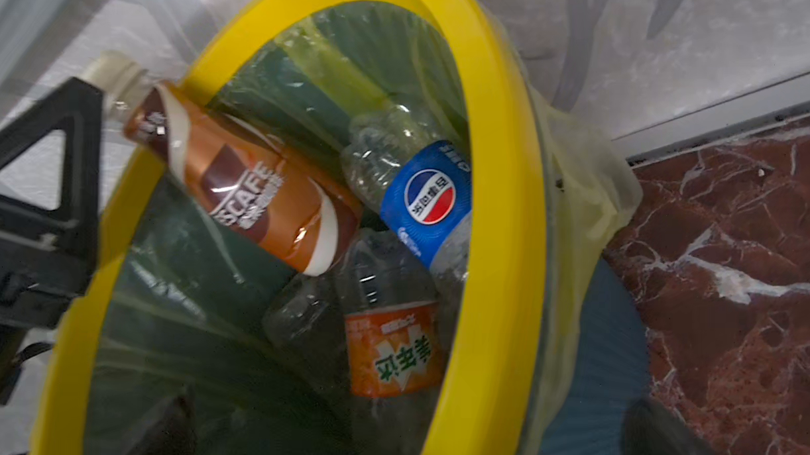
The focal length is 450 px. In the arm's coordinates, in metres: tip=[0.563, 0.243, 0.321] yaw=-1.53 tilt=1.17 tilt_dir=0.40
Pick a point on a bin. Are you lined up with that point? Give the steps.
Bin: at (508, 404)
Going straight down, the gripper lands at: (431, 421)
Gap right in the image ≈ 0.017 m
Gap up in the image ≈ 0.002 m
Image right, in the arm's axes = (cos(yaw), sin(yaw)) = (cos(-1.53), sin(-1.53)) = (0.041, -0.999)
Image up, in the arm's axes = (-sin(yaw), cos(yaw)) = (0.999, 0.041)
Move = gap right * image right + gap up * image up = 0.017 * (0.041, -0.999) + 0.002 * (0.999, 0.041) = (0.003, -0.017) m
Goal = tip + move = (0.563, 0.243) + (0.003, -0.017) = (0.566, 0.226) m
Length of the move = sqrt(0.003^2 + (-0.017)^2) = 0.017 m
Lined up (within 0.02 m)? 0.017 < 0.02, so yes
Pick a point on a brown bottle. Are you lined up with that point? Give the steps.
Brown bottle: at (252, 181)
Going straight down, the gripper lands at: (431, 421)
Gap right in the image ≈ -0.108 m
Gap up in the image ≈ 0.103 m
Image right, in the arm's axes = (cos(yaw), sin(yaw)) = (cos(-1.53), sin(-1.53)) = (0.041, -0.999)
Image up, in the arm's axes = (-sin(yaw), cos(yaw)) = (0.999, 0.041)
Move = gap right * image right + gap up * image up = -0.108 * (0.041, -0.999) + 0.103 * (0.999, 0.041) = (0.098, 0.112) m
Goal = tip + move = (0.563, 0.243) + (0.098, 0.112) = (0.661, 0.355) m
Length of the move = sqrt(0.098^2 + 0.112^2) = 0.149 m
Lined up (within 0.02 m)? 0.149 >= 0.02, so no
